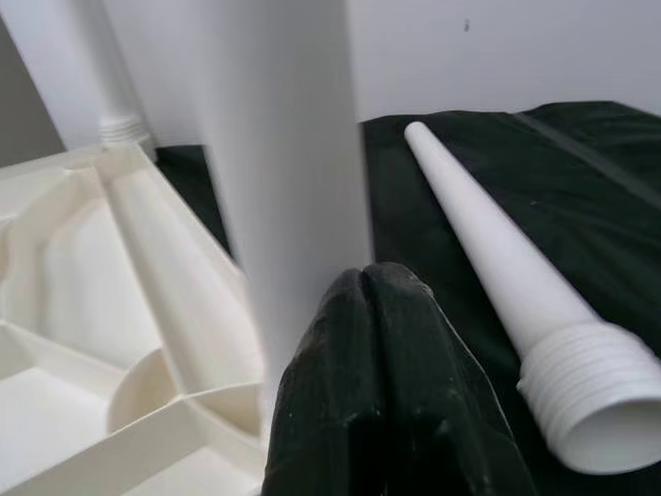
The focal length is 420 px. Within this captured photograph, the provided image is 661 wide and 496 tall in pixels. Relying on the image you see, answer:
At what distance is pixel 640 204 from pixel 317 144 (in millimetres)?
273

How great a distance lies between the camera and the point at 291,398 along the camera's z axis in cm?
6.1

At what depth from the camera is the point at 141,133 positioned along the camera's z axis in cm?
40.9

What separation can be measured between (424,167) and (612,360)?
0.701ft

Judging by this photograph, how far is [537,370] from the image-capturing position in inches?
5.16

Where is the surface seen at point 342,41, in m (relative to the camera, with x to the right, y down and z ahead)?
(0.002, -0.040, 0.081)

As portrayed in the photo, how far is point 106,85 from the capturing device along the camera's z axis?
0.397 metres

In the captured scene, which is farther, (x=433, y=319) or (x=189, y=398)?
(x=189, y=398)

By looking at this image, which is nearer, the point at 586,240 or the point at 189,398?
the point at 189,398

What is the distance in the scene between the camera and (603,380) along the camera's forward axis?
11.6 centimetres

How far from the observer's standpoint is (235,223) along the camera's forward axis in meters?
0.104

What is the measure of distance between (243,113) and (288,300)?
0.044 metres

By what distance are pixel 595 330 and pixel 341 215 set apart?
10.2 cm

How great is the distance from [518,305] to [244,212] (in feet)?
0.384

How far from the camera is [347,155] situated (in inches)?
3.50

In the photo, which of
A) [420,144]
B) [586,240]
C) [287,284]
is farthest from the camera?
[420,144]

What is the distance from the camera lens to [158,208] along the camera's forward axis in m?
0.317

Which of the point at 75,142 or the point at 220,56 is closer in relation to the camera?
the point at 220,56

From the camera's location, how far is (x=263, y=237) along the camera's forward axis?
0.320ft

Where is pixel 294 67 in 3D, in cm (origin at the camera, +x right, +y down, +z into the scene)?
(-0.7, -3.4, 7.9)

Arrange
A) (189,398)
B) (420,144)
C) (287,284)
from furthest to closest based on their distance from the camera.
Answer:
(420,144)
(189,398)
(287,284)

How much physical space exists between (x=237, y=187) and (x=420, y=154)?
0.260m

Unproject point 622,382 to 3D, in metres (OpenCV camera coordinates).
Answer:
(0.080, 0.037, 0.115)
